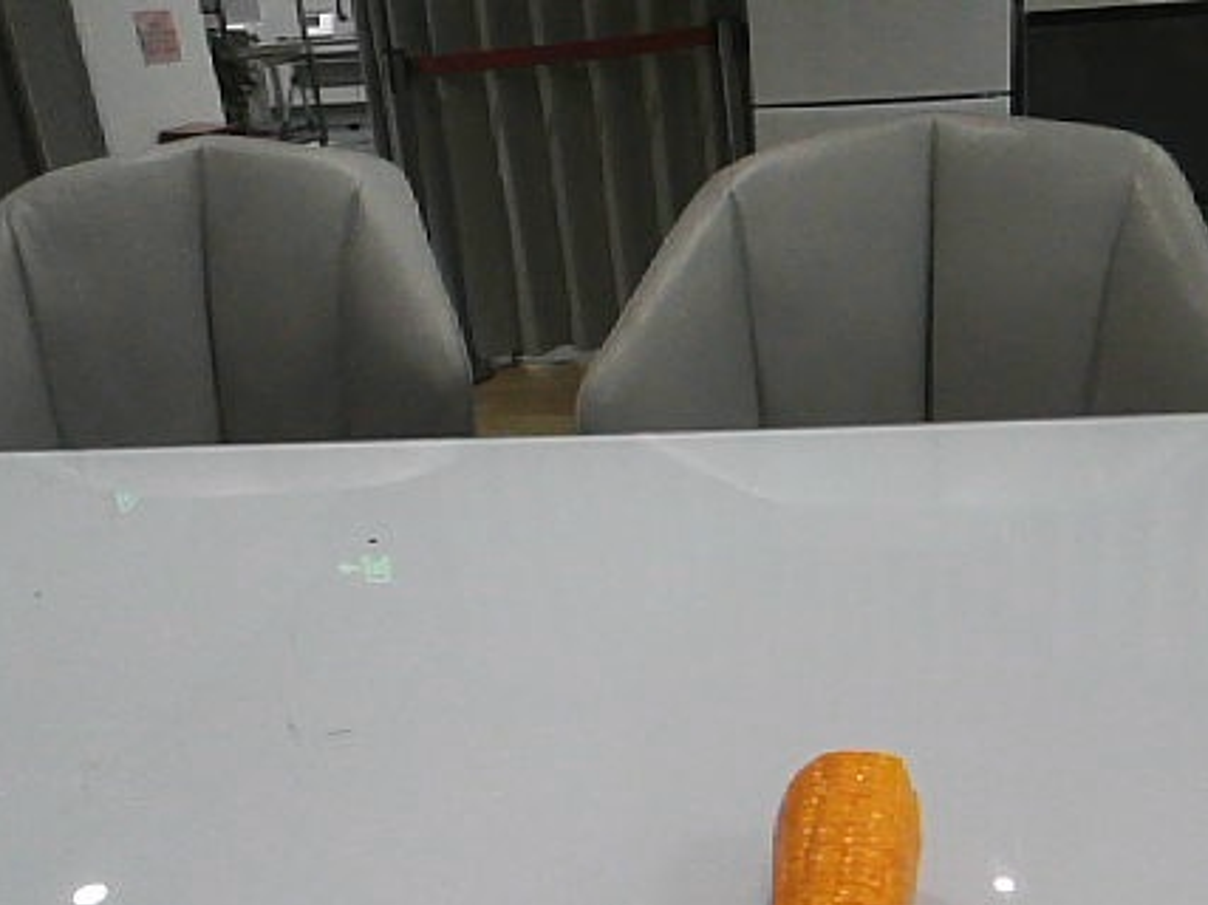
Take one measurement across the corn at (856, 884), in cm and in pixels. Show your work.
True span ≈ 4.0 cm
Edge pixels: (772, 876), (916, 890)
Apparent span = √((916 - 772)² + (890 - 876)²) = 145 px
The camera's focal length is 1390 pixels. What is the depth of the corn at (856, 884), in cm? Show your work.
Depth = focal length · true span / apparent span = 1390 · 4.0 / 145 = 38.3 cm
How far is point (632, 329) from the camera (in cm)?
98.6
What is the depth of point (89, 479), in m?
0.865
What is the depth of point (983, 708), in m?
0.541
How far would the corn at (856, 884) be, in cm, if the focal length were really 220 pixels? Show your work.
Depth = focal length · true span / apparent span = 220 · 4.0 / 145 = 6.1 cm
